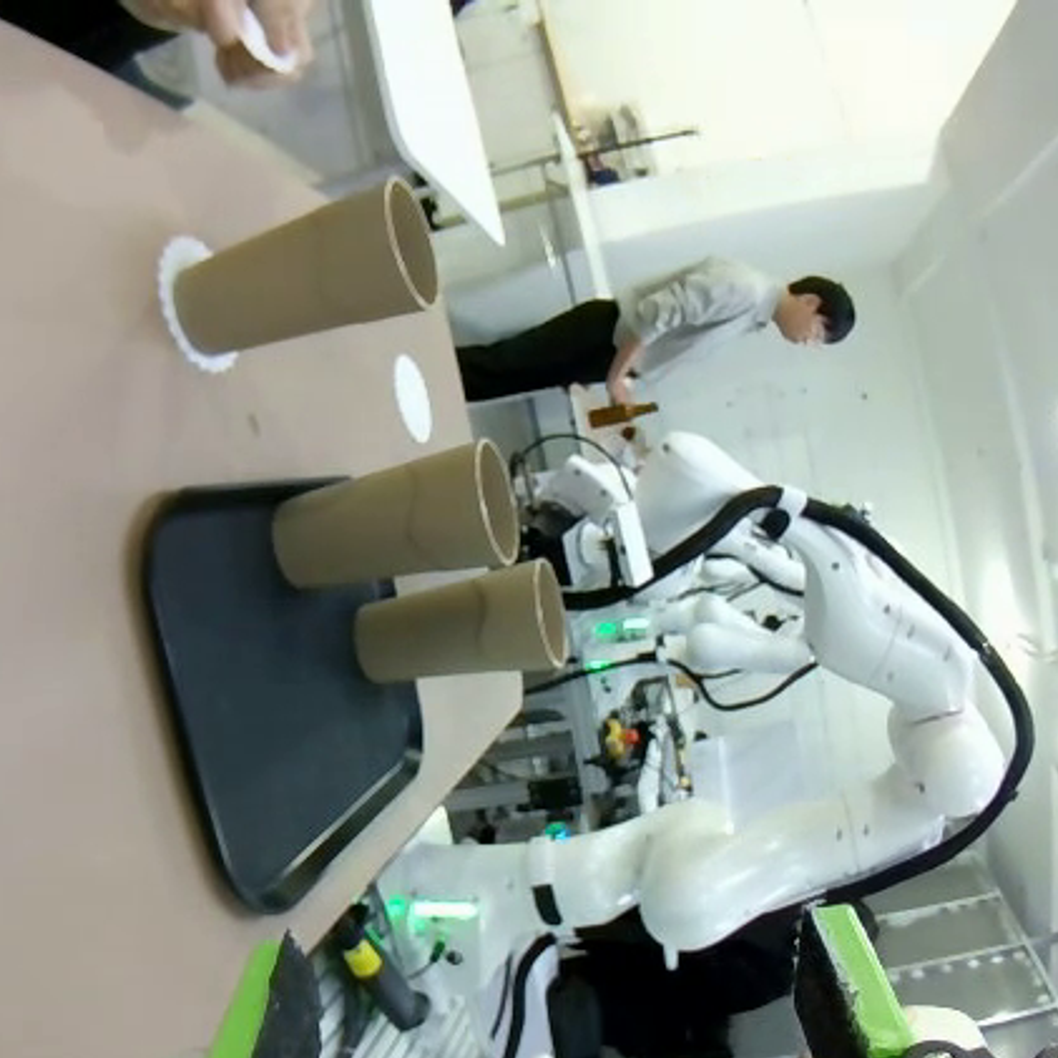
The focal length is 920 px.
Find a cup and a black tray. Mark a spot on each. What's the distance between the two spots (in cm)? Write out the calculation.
Cup: pixel (350, 262), depth: about 50.3 cm
Black tray: pixel (300, 747), depth: about 61.8 cm
Difference across the image: about 30.1 cm
Depth difference = 61.8 - 50.3 = 11.5 cm
Total distance = sqrt(difference across the image^2 + depth difference^2) = sqrt(30.1^2 + 11.5^2) = 32.2 cm
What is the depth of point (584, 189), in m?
3.510
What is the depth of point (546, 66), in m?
3.820
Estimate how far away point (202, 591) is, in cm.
53.4
